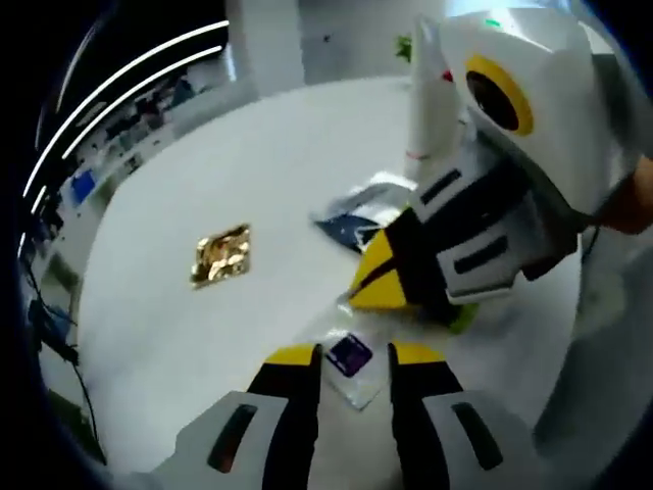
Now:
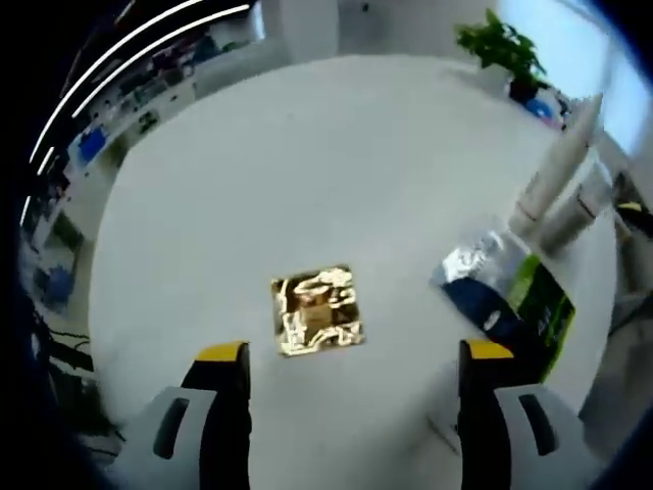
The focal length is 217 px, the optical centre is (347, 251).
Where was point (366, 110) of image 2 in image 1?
[296, 126]
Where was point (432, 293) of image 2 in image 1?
[311, 230]
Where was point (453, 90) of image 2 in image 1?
[389, 96]
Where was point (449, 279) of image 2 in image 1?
[328, 217]
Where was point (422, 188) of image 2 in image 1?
[321, 165]
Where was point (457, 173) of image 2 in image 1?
[359, 150]
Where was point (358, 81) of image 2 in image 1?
[301, 106]
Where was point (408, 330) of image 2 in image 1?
[283, 258]
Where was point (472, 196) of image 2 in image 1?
[369, 162]
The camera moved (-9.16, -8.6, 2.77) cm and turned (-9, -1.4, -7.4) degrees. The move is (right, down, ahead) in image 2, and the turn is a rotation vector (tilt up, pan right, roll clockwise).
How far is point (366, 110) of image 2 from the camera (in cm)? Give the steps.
Match in image 1: (296, 126)
Lens distortion: too large to triangulate
Depth by eye ~ 31.8 cm
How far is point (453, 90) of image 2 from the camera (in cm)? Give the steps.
Match in image 1: (389, 96)
Lens distortion: too large to triangulate
Depth by eye ~ 43.6 cm
